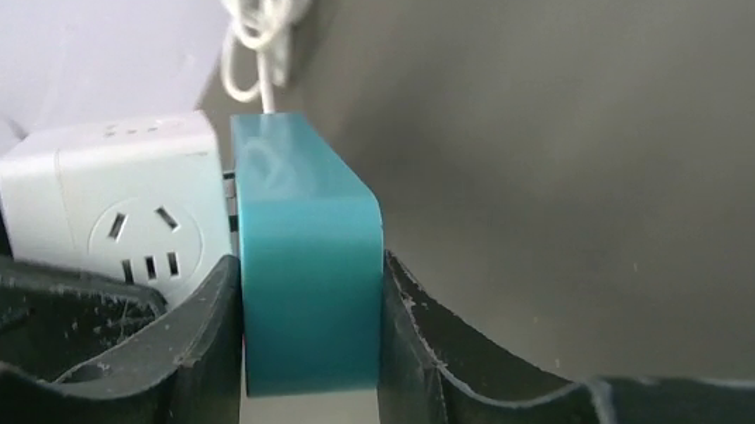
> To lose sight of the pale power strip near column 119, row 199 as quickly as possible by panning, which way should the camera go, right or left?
right
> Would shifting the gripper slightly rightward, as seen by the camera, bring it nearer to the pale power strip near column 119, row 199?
no
